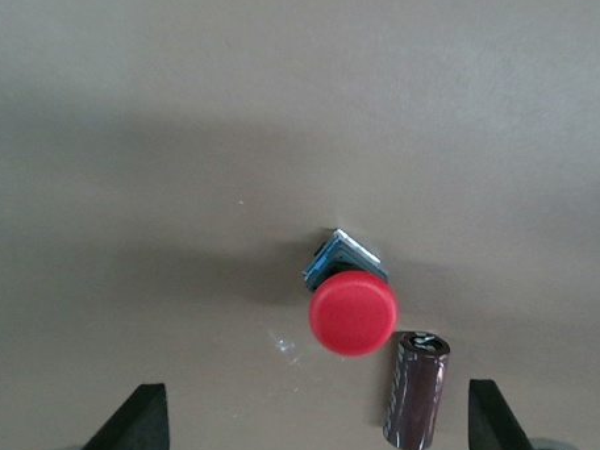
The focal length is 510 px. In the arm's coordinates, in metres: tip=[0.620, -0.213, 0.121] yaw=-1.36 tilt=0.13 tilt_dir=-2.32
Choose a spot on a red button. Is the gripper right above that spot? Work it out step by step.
Red button: pixel (351, 313)
Where the gripper would land: (319, 325)
Offset right in the picture ≈ 0.014 m
Offset up in the picture ≈ 0.004 m
Picture right, in the arm's axes = (cos(yaw), sin(yaw)) = (cos(-1.36), sin(-1.36)) = (0.209, -0.978)
Picture up, in the arm's axes = (-sin(yaw), cos(yaw)) = (0.978, 0.209)
Move = offset right × picture right + offset up × picture up = 0.014 × (0.209, -0.978) + 0.004 × (0.978, 0.209) = (0.007, -0.013) m
New position = tip + move = (0.620, -0.213) + (0.007, -0.013) = (0.627, -0.226) m
Distance to move = √(0.007² + (-0.013)²) = 0.015 m
Lined up (within 0.02 m)? 0.015 < 0.02, so yes
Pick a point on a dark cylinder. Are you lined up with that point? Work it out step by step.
Dark cylinder: pixel (416, 388)
Where the gripper would land: (319, 325)
Offset right in the picture ≈ 0.053 m
Offset up in the picture ≈ -0.064 m
Picture right, in the arm's axes = (cos(yaw), sin(yaw)) = (cos(-1.36), sin(-1.36)) = (0.209, -0.978)
Picture up, in the arm's axes = (-sin(yaw), cos(yaw)) = (0.978, 0.209)
Move = offset right × picture right + offset up × picture up = 0.053 × (0.209, -0.978) + (-0.064) × (0.978, 0.209) = (-0.052, -0.065) m
New position = tip + move = (0.620, -0.213) + (-0.052, -0.065) = (0.568, -0.278) m
Distance to move = √((-0.052)² + (-0.065)²) = 0.083 m
Lined up (within 0.02 m)? 0.083 ≥ 0.02, so no
